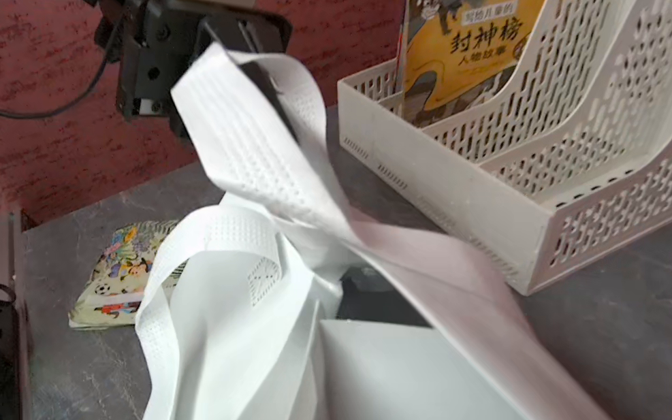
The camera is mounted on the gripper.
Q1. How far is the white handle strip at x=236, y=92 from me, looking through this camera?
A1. Approx. 16.1 centimeters

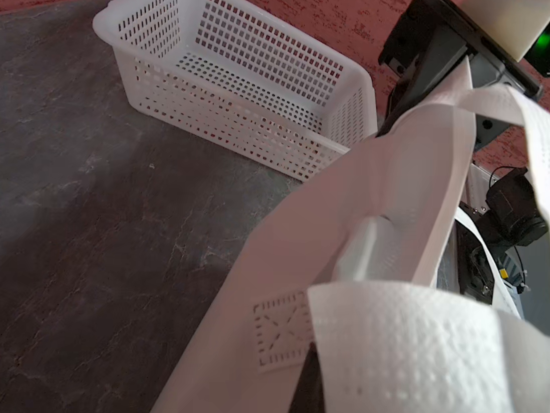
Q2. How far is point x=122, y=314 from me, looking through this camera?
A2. Approx. 32.2 centimeters

